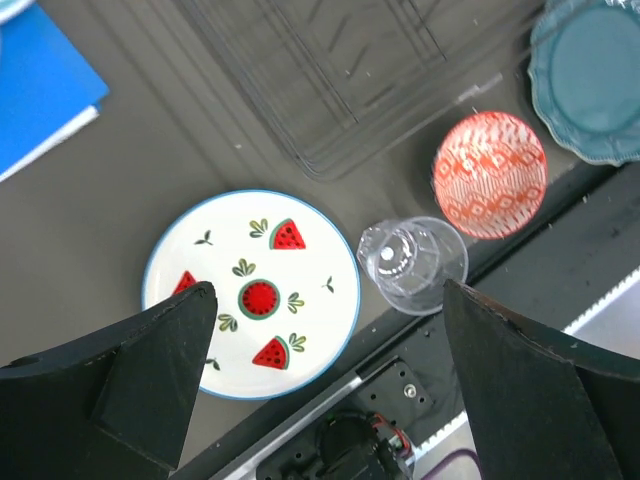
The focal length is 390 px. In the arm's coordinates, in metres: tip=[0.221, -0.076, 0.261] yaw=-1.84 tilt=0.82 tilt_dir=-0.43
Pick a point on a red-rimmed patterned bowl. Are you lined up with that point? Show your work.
Red-rimmed patterned bowl: at (490, 169)
Where the gripper would land, going straight down: (289, 244)
Gap right in the image ~ 0.212 m
Gap up in the image ~ 0.075 m
Image right, in the arm's axes = (cos(yaw), sin(yaw)) = (cos(-1.84), sin(-1.84)) = (-0.266, -0.964)
Image up, in the arm's axes = (-sin(yaw), cos(yaw)) = (0.964, -0.266)
Move = gap right * image right + gap up * image up = 0.212 * (-0.266, -0.964) + 0.075 * (0.964, -0.266) = (0.016, -0.224) m
Target = tip + move = (0.221, -0.076) + (0.016, -0.224) = (0.237, -0.300) m
Distance to move = sqrt(0.016**2 + (-0.224)**2) = 0.225 m
Lined up (within 0.02 m)? 0.225 >= 0.02, so no
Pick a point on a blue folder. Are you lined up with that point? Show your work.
Blue folder: at (50, 84)
Where the gripper would land, going straight down: (289, 244)
Gap right in the image ~ -0.206 m
Gap up in the image ~ 0.143 m
Image right, in the arm's axes = (cos(yaw), sin(yaw)) = (cos(-1.84), sin(-1.84)) = (-0.266, -0.964)
Image up, in the arm's axes = (-sin(yaw), cos(yaw)) = (0.964, -0.266)
Move = gap right * image right + gap up * image up = -0.206 * (-0.266, -0.964) + 0.143 * (0.964, -0.266) = (0.193, 0.161) m
Target = tip + move = (0.221, -0.076) + (0.193, 0.161) = (0.414, 0.085) m
Distance to move = sqrt(0.193**2 + 0.161**2) = 0.251 m
Lined up (within 0.02 m)? 0.251 >= 0.02, so no
